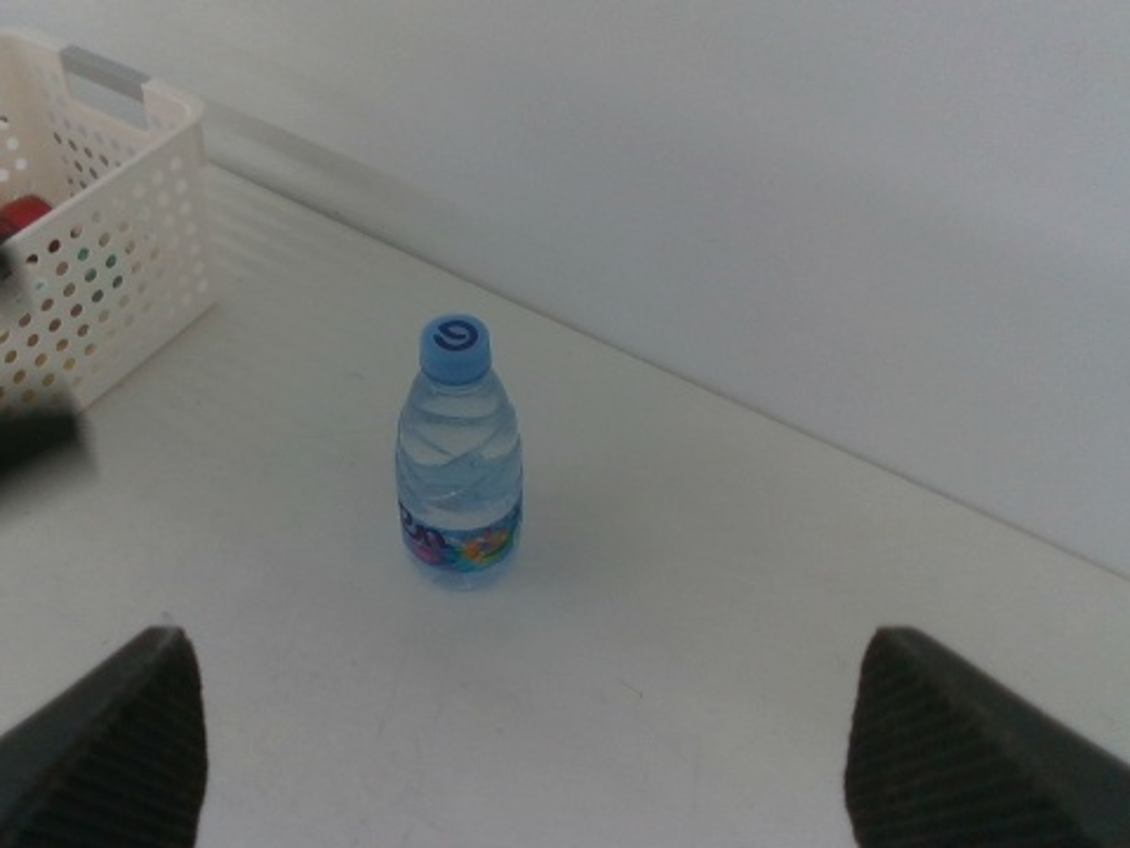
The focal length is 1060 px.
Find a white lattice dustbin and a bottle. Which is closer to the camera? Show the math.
White lattice dustbin: pixel (71, 260), depth ≈ 58.5 cm
Bottle: pixel (460, 453), depth ≈ 49.7 cm
Comparison: 49.7 < 58.5
Closer: bottle
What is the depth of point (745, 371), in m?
0.674
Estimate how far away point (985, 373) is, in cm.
57.0
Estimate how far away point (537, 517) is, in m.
0.630
